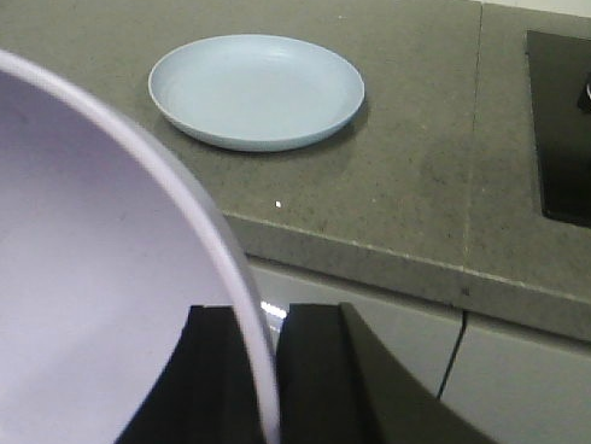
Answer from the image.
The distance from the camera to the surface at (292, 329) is 4.1 inches.
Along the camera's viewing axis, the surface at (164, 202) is 4.9 inches out.
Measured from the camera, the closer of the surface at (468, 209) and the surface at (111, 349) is the surface at (111, 349).
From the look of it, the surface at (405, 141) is 23.2 inches from the camera.
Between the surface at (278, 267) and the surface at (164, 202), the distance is 15.5 inches.
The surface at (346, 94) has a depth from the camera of 24.6 inches.
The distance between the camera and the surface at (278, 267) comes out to 20.4 inches.
